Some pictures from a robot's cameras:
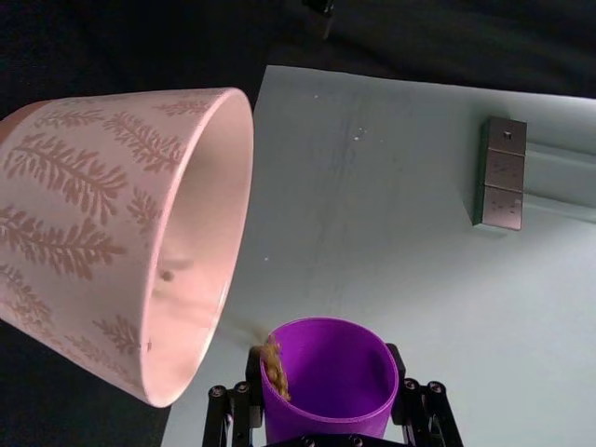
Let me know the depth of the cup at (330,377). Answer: 161 millimetres
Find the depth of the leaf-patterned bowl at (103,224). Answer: 102 millimetres
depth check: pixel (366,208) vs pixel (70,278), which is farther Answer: Pixel (366,208)
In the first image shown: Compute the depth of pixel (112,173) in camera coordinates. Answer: 107 millimetres
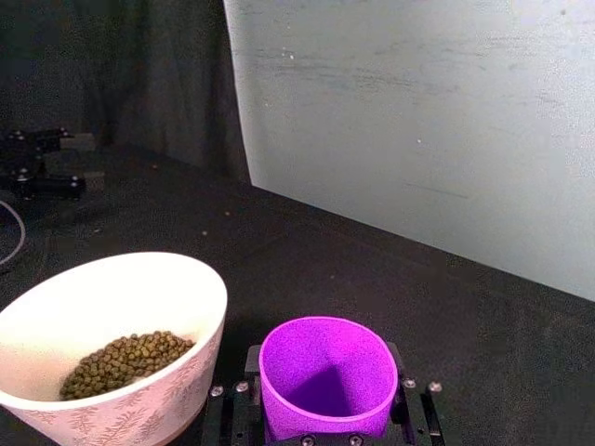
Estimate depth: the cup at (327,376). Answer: 161 millimetres
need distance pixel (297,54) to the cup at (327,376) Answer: 776 millimetres
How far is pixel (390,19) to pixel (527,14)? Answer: 217 millimetres
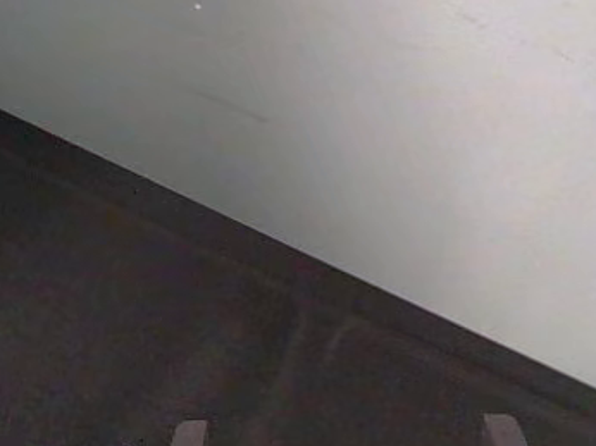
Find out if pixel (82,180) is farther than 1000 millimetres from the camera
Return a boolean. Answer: False
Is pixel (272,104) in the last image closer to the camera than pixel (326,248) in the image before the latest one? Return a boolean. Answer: False
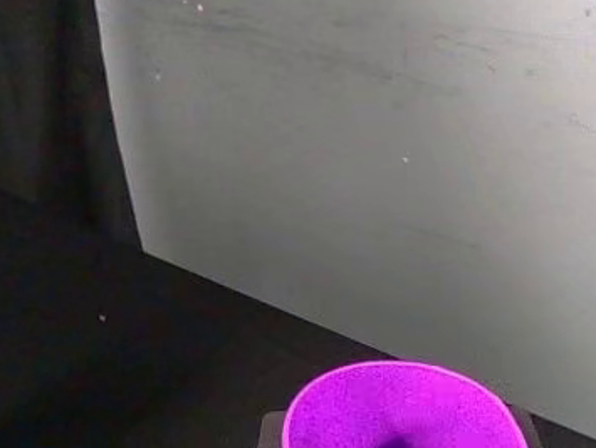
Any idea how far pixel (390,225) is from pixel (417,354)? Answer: 199 millimetres
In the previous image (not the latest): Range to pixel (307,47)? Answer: 679 millimetres
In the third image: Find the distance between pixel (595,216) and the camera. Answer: 655 millimetres
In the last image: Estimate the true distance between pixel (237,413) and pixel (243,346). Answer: 69 millimetres
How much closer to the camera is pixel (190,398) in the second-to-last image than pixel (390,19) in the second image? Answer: 337 millimetres
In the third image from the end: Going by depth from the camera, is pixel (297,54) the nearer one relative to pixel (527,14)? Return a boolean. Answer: False
